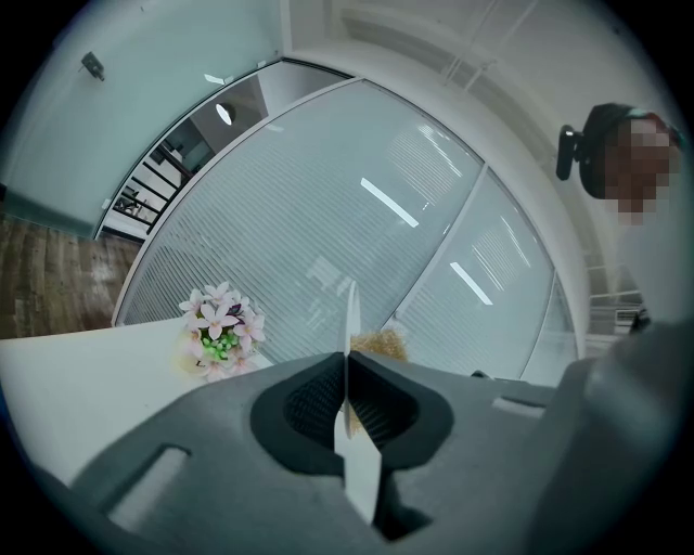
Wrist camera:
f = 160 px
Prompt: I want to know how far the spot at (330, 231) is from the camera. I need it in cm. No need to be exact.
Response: It's about 64 cm away.

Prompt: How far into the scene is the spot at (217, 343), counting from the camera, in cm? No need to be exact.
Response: Roughly 22 cm from the viewpoint.

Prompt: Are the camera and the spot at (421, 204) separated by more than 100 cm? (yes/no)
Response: No.

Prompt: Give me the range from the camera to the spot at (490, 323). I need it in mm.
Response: I'd say 677 mm.

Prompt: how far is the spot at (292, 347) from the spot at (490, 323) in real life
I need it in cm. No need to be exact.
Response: About 97 cm.

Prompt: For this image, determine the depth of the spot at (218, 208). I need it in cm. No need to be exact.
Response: About 59 cm.

